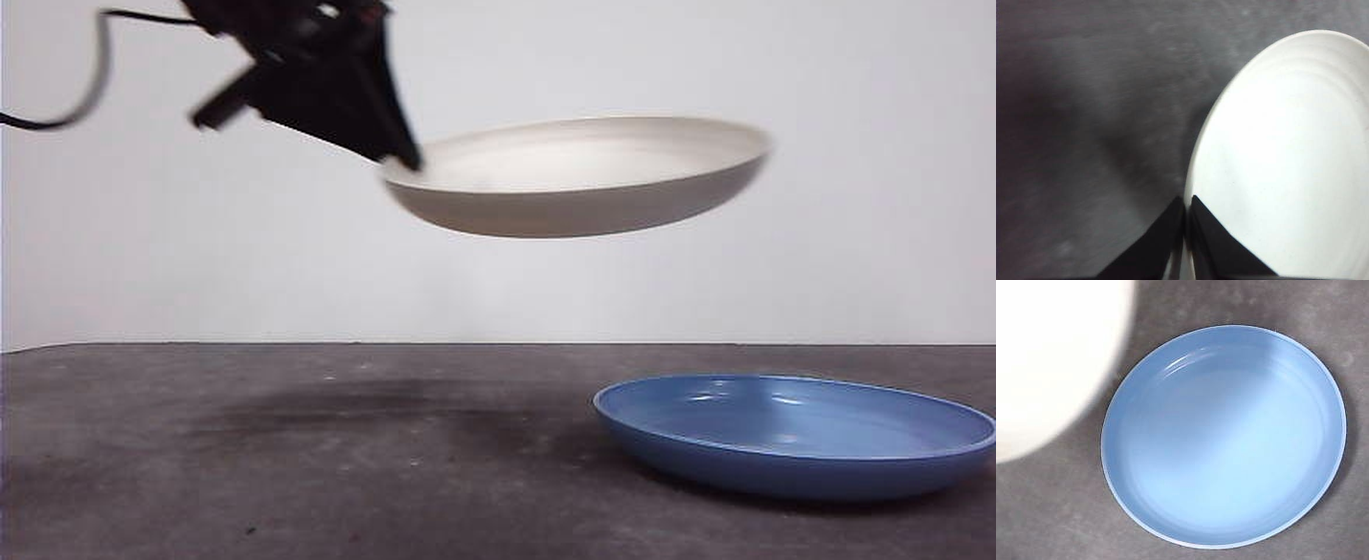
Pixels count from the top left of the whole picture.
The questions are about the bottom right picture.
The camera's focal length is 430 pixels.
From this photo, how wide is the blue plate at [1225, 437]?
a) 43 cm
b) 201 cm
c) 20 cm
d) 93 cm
c
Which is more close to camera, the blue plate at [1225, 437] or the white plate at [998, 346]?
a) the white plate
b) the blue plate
a
